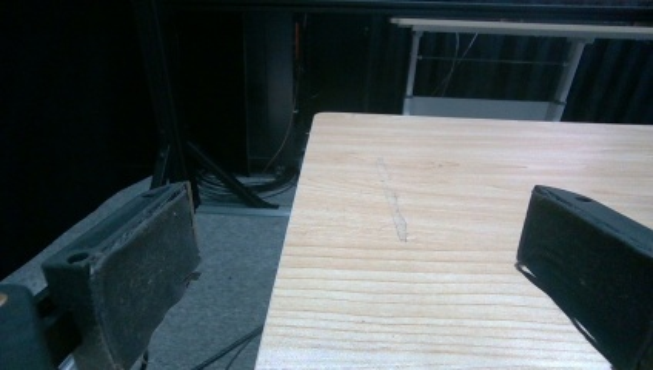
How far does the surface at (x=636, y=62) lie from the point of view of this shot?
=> About 1424 millimeters
